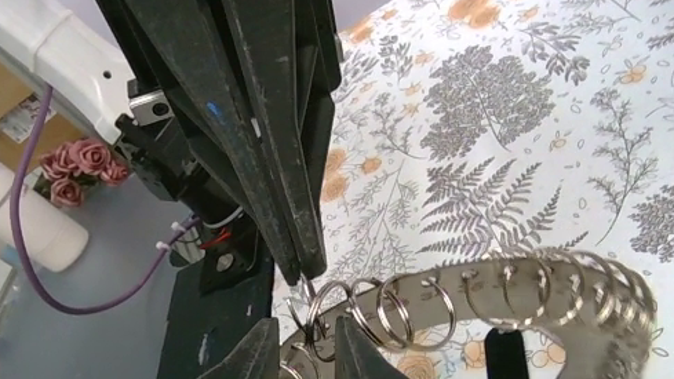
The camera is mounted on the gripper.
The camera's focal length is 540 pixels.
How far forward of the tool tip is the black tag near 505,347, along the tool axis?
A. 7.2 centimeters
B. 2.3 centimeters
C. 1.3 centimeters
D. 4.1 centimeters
A
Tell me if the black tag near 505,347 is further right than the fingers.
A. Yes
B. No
A
